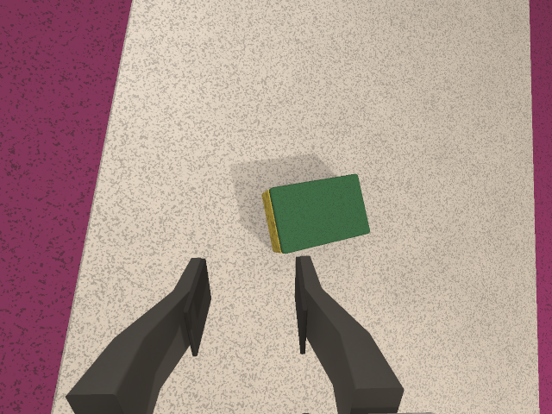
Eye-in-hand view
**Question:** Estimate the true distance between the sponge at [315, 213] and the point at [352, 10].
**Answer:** Approximately 0.263 meters

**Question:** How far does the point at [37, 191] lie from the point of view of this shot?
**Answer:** Approximately 0.751 meters

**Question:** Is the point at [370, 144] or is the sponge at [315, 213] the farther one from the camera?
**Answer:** The point at [370, 144]

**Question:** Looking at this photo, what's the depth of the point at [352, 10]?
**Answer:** Approximately 0.353 meters

